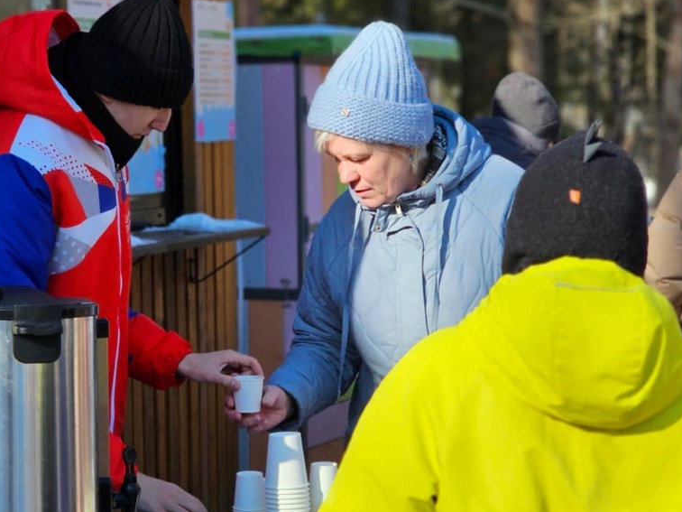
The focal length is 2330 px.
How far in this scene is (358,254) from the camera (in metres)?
5.34

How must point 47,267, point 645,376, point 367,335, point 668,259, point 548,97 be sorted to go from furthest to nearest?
point 548,97 > point 668,259 > point 367,335 > point 47,267 > point 645,376

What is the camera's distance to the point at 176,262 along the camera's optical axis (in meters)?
9.20

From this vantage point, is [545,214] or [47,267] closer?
[545,214]

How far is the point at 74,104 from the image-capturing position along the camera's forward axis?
14.9 ft

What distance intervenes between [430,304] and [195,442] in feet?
14.7

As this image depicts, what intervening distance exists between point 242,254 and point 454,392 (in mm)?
6337

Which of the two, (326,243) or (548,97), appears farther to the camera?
(548,97)

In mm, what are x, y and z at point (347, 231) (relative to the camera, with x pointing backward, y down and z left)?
(-5382, -56, -16)

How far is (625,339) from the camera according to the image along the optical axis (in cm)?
313

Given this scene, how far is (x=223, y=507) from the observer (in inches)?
391

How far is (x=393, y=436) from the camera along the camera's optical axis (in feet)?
10.8

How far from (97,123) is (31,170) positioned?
1.23 ft

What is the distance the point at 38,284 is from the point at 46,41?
612 mm

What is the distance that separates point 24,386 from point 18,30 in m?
1.11

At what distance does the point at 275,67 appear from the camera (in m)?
10.6

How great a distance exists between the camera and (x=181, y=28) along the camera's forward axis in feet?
15.4

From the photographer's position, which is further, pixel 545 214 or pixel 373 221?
pixel 373 221

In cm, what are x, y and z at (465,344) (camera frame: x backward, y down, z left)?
(-333, 13, -18)

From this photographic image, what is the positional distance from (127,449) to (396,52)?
1.28 m

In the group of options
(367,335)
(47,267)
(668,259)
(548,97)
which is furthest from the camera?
(548,97)

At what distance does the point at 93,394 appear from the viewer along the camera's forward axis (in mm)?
3964

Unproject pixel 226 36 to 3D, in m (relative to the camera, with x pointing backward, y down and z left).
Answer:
(-9.80, -0.92, 0.48)
